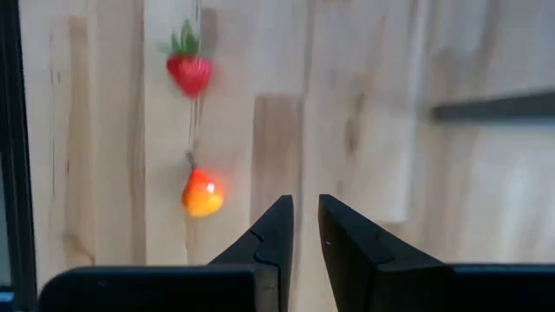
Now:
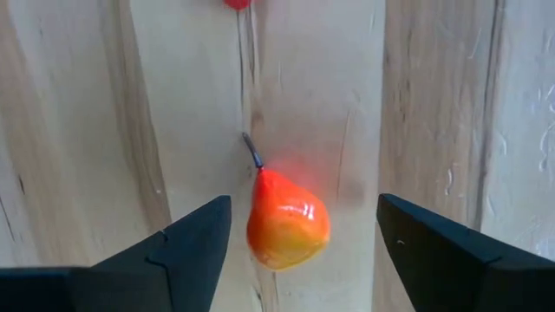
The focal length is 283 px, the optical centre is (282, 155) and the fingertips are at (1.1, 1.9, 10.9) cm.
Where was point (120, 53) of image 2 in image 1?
[136, 106]
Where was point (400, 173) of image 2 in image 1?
[261, 175]
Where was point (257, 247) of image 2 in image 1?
[185, 202]
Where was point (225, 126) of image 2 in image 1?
[180, 147]
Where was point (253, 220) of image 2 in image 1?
[185, 189]
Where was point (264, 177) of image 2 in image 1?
[194, 171]
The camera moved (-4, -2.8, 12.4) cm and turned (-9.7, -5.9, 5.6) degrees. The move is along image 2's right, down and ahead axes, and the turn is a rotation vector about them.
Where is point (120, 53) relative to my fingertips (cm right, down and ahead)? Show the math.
Same point in image 1: (136, 106)
Lens distortion: small
Corrected for the turn = (136, 106) rotated by (9.7, 5.9, -5.6) degrees = (160, 72)
Disparity in x = 160 - 120 = 40 px
Pixels from centre = 160 - 282 = -122 px
Depth = (focal length * move right - pixels from centre * move ahead) / disparity = (283 * (-4) - (-122) * 12.4) / 40 = (-1132 - (-1512.8)) / 40 = 380.8 / 40 = 9.5 cm
Right of the camera = (x - centre x) * depth / focal length = (120 - 282) * 9.5 / 283 = -5.4 cm
Down from the camera = (y - centre y) * depth / focal length = (53 - 155) * 9.5 / 283 = -3.4 cm
From the fingertips = (right, down, depth) - fingertips = (-5.4, -3.4, 9.5) - (1.1, 1.9, 10.9) = (-6.5, -5.3, -1.4) cm
Between the fingers? no
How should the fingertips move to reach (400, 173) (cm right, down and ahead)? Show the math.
Same point in image 1: (261, 175)
Lens distortion: small
Corrected for the turn = (261, 175) rotated by (9.7, 5.9, -5.6) degrees = (290, 128)
Disparity in x = 290 - 400 = -110 px
Pixels from centre = 290 - 282 = 8 px
Depth = (focal length * move right - pixels from centre * move ahead) / disparity = (283 * (-4) - 8 * 12.4) / (-110) = (-1132 - 99.2) / (-110) = -1231.2 / (-110) = 11.2 cm
Right of the camera = (x - centre x) * depth / focal length = (400 - 282) * 11.2 / 283 = 4.7 cm
Down from the camera = (y - centre y) * depth / focal length = (173 - 155) * 11.2 / 283 = 0.7 cm
From the fingertips = (right, down, depth) - fingertips = (4.7, 0.7, 11.2) - (1.1, 1.9, 10.9) = (3.6, -1.2, 0.3) cm
Between the fingers? maybe
